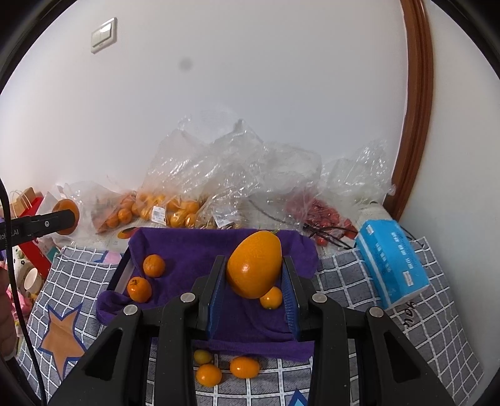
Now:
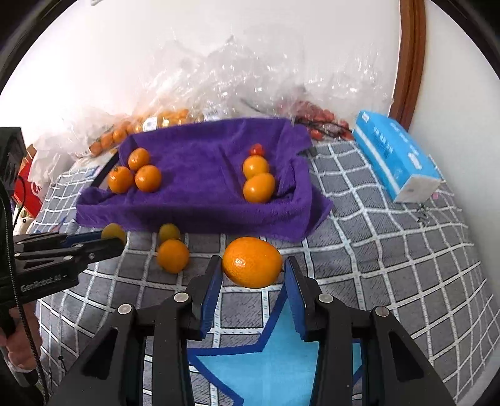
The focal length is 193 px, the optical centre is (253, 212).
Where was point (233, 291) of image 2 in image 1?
[259, 397]
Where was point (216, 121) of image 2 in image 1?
[227, 230]
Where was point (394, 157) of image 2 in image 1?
[390, 276]
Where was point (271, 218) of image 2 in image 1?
[287, 351]
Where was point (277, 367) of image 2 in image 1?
out of view
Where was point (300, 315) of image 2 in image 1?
on the gripper
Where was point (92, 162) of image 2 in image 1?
[98, 241]
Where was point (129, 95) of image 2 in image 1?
[133, 170]
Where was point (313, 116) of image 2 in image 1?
[320, 221]
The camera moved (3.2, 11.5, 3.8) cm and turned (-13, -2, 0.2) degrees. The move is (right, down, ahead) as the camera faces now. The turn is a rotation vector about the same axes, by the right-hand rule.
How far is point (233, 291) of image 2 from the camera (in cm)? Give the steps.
Same point in image 1: (259, 397)
Lens distortion: too large to triangulate
Depth by eye: about 16.2 cm
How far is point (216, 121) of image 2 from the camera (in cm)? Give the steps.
Same point in image 1: (227, 230)
Lens distortion: too large to triangulate
Depth by eye: about 31.0 cm
